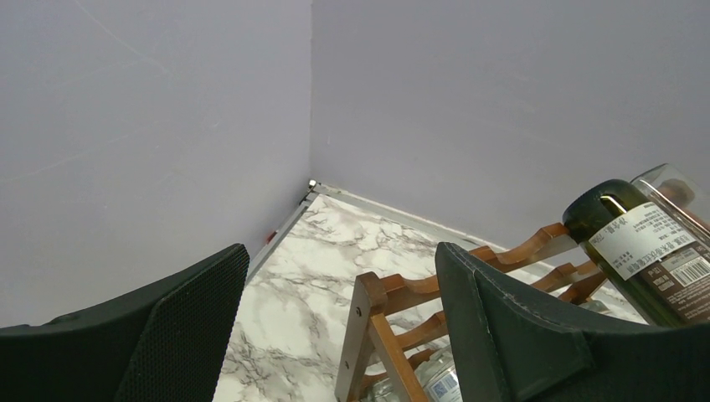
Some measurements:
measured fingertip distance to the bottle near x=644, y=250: 12 inches
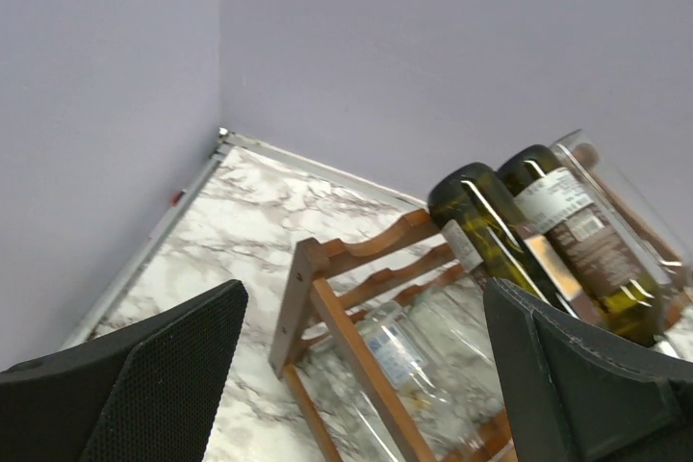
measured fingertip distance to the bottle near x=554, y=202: 12 inches
